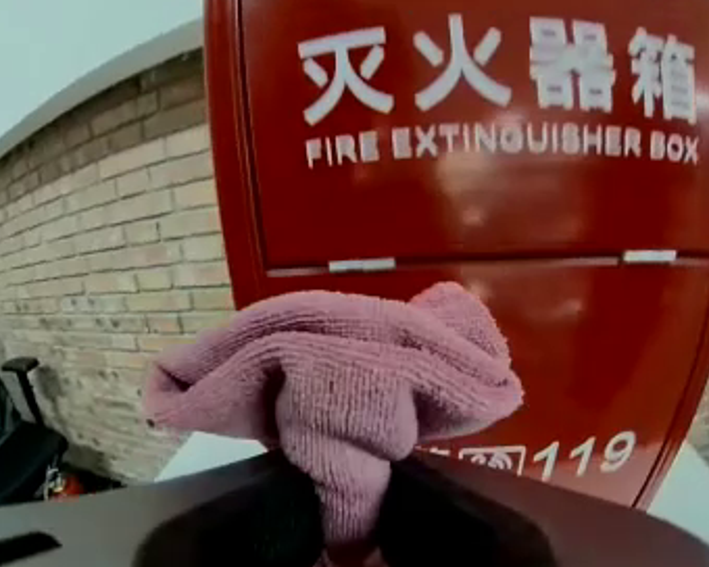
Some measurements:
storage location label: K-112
Query: How far is the pink cloth at x=322, y=367 to the spot at pixel x=203, y=109? Answer in cm. Round it. Return JSON.
Result: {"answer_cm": 71}
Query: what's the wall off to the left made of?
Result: pale bricks
Query: Less than 4 cm between the lens and the pink cloth at x=322, y=367? Return JSON.
Result: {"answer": false}
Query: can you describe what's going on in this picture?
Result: a gripper is holding a bunched-up pink cloth in front of a red fire extinguisher box with white chinese and english lettering. a light brick wall runs along the left side, with part of something black at the lower left edge.
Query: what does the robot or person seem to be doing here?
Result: probably wiping the red box with a cloth
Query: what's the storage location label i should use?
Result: the storage location label is K-112.
Query: Which is the more faraway one, the spot at pixel x=395, y=55 or the spot at pixel x=526, y=315? Return JSON.
Result: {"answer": "spot at pixel x=526, y=315"}
